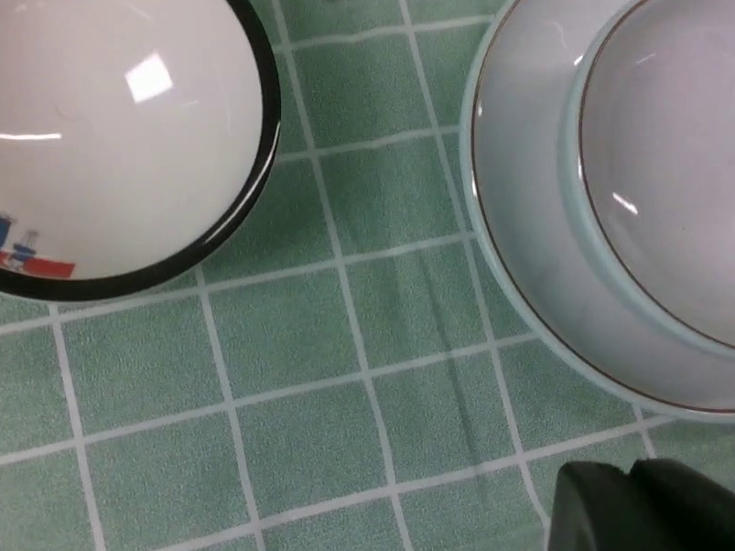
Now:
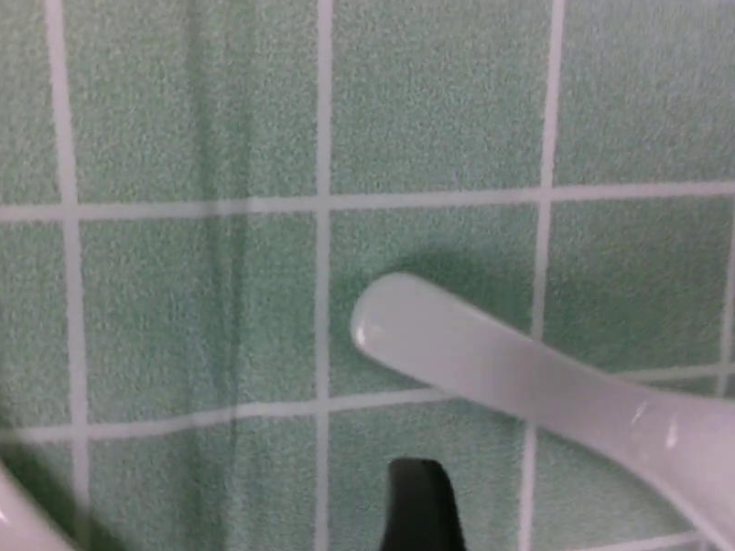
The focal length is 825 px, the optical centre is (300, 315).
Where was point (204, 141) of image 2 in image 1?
out of view
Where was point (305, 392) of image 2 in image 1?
out of view
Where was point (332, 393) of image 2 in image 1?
out of view
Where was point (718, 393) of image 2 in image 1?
out of view
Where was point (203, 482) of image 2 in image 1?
out of view
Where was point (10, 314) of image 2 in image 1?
out of view
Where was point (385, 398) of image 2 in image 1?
out of view
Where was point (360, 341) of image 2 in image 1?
out of view
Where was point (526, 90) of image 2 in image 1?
out of view
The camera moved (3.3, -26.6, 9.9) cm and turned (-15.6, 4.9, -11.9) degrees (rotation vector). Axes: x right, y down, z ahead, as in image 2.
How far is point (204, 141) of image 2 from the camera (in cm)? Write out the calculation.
Match in image 1: out of view, so can't triangulate
Estimated depth ≈ 14.1 cm
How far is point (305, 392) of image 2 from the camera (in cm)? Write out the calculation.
Match in image 1: out of view, so can't triangulate
Estimated depth ≈ 15.5 cm
